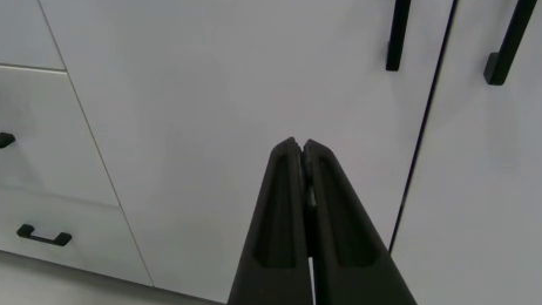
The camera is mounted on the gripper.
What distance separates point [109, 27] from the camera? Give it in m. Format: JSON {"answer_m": 0.390}
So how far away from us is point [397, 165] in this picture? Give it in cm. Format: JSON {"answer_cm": 40.6}
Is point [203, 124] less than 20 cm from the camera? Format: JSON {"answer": false}
